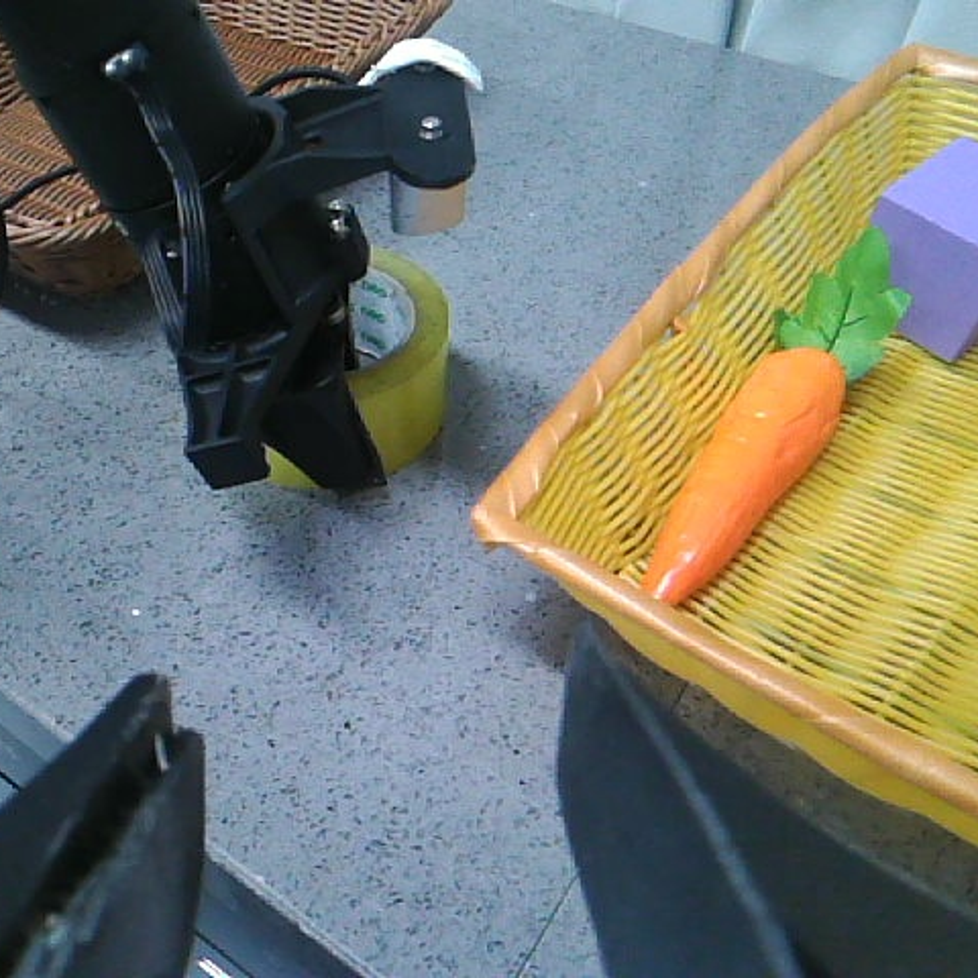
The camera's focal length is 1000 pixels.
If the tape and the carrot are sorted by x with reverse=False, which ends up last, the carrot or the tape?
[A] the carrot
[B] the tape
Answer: [A]
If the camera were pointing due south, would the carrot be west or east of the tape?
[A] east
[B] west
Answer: [B]
